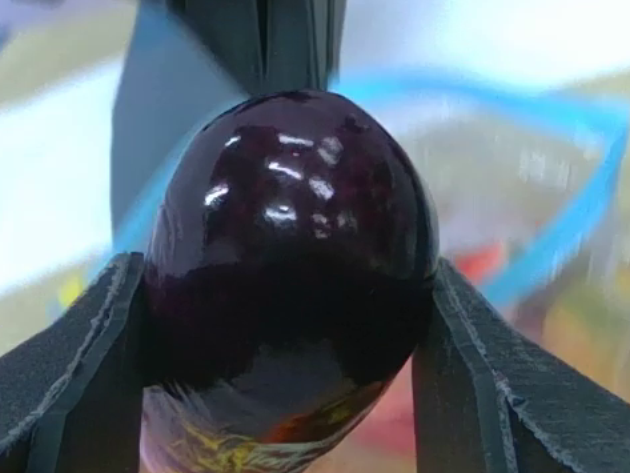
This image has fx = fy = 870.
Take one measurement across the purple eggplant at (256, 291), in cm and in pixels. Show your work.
Physical size: about 4.3 cm
Edge pixels: (143, 288), (431, 298)
Apparent size = sqrt((431 - 143)^2 + (298 - 288)^2) = 288 px
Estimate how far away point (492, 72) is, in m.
0.435
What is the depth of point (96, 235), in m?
0.537
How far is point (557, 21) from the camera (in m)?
0.429
